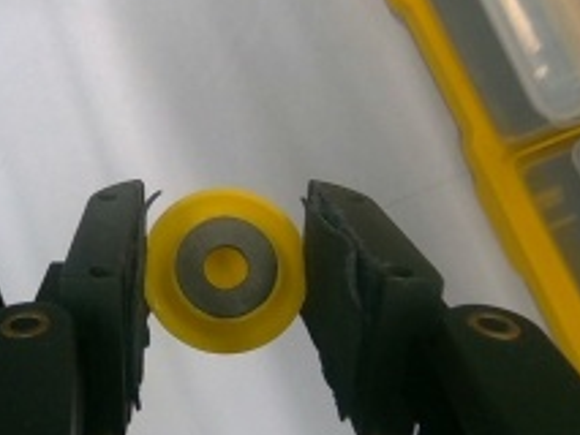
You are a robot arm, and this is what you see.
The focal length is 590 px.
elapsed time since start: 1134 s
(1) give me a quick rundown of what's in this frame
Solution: Two dark gripper jaws are closed around a round yellow piece with a grey ring in its middle. Below is a pale, smooth surface, and a yellow-edged case with clear parts sits at the upper right.
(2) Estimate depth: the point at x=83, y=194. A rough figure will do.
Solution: I'd estimate 33cm.
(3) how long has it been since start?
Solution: 1134 s
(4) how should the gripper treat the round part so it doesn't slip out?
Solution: grip both sides evenly, keep it steady
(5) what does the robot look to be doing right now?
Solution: holding a round part between its jaws
